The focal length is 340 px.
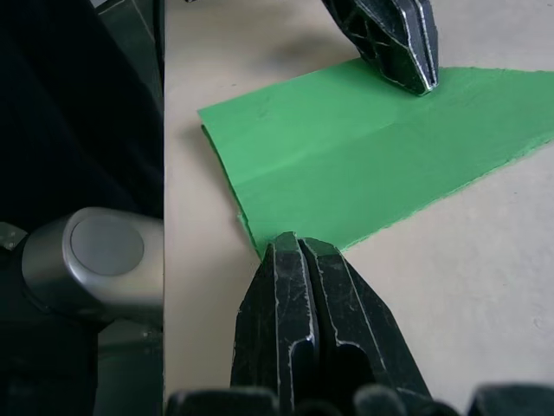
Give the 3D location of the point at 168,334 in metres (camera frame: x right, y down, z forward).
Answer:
(-0.030, 0.036, 0.094)

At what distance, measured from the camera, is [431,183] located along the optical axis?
11.1 cm

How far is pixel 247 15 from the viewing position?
0.19 metres

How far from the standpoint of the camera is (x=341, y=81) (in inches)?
5.70

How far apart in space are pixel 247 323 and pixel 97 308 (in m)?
0.26

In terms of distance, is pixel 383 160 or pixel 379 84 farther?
pixel 379 84

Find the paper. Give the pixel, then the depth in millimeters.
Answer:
(363, 147), 125 millimeters

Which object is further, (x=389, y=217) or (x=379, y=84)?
(x=379, y=84)

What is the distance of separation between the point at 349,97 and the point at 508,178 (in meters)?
0.07

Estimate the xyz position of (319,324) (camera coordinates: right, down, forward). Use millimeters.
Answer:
(8, 22, 62)

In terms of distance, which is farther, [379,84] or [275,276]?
[379,84]

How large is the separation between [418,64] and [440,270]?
78 millimetres

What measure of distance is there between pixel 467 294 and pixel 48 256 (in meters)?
0.28

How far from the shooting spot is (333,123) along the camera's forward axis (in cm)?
13.4

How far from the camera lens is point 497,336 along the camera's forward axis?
8.4 cm

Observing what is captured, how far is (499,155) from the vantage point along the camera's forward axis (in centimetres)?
11.2

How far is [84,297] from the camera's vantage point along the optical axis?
26.3 cm

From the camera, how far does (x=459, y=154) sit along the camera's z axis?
11.5 centimetres
